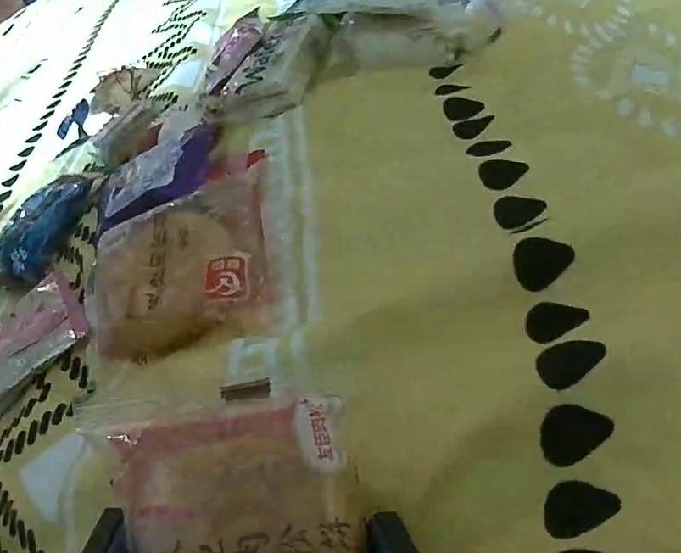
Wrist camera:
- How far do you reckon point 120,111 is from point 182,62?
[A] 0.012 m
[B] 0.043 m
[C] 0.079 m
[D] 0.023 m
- [C]
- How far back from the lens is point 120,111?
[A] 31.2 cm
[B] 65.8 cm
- [A]
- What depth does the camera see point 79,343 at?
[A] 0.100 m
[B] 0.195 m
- [B]
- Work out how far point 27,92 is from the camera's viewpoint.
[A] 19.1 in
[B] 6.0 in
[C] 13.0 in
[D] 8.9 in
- [A]
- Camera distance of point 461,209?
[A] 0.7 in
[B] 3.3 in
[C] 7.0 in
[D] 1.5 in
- [C]
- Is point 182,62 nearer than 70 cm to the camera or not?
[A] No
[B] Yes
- [B]
